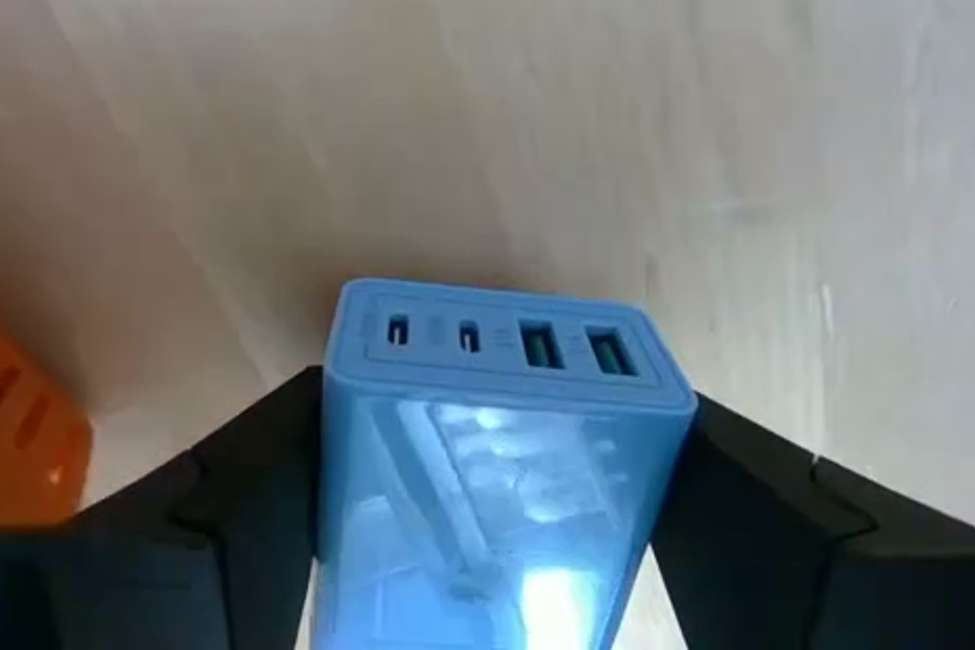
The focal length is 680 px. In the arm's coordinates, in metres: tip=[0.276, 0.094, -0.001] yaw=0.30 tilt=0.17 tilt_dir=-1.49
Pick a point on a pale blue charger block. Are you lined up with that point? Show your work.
Pale blue charger block: at (502, 428)
Where the gripper would land: (475, 397)
Gap right in the image ≈ 0.001 m
Gap up in the image ≈ 0.016 m (measured in the arm's xy plane; from this camera angle, the point appears below the landing spot)
Image right, in the arm's axes = (cos(yaw), sin(yaw)) = (cos(0.30), sin(0.30)) = (0.955, 0.296)
Image up, in the arm's axes = (-sin(yaw), cos(yaw)) = (-0.296, 0.955)
Move = gap right × image right + gap up × image up = 0.001 × (0.955, 0.296) + 0.016 × (-0.296, 0.955) = (-0.004, 0.016) m
Target = tip + move = (0.276, 0.094) + (-0.004, 0.016) = (0.272, 0.110) m
Distance to move = √((-0.004)² + 0.016²) = 0.016 m
Lined up (within 0.02 m)? 0.016 < 0.02, so yes
